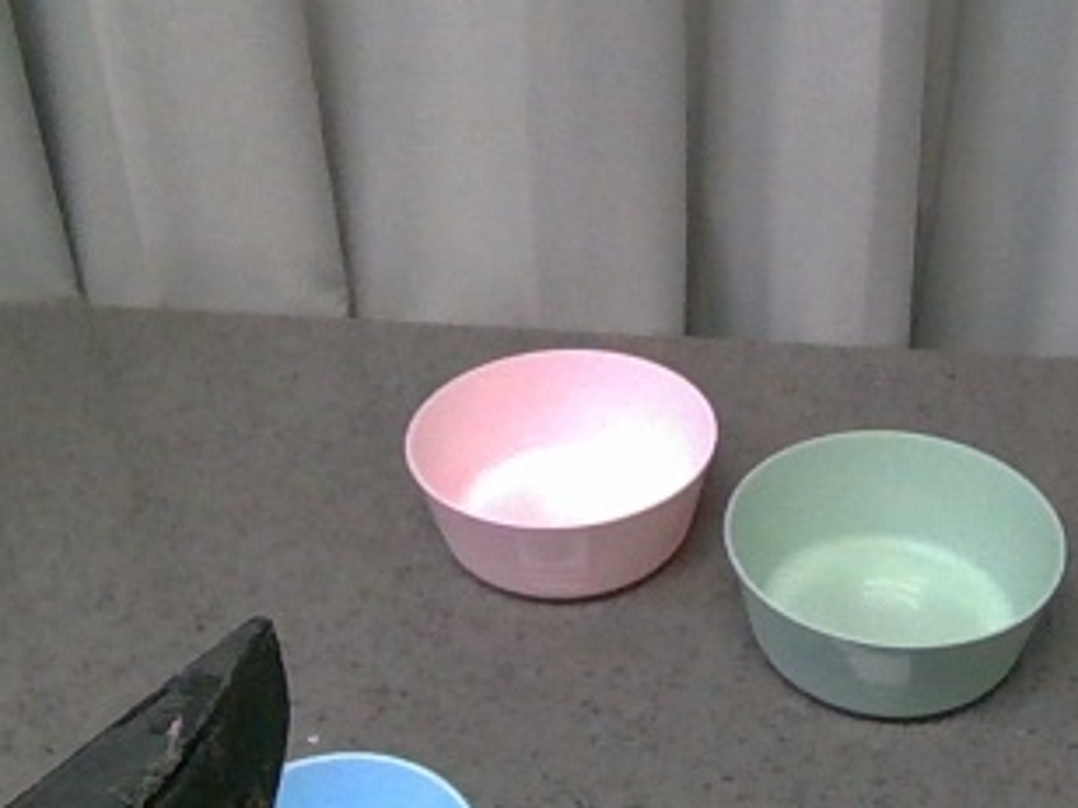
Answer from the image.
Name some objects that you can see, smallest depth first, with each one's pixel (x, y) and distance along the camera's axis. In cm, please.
green bowl: [883, 571], 53.3 cm
pink bowl: [551, 473], 58.8 cm

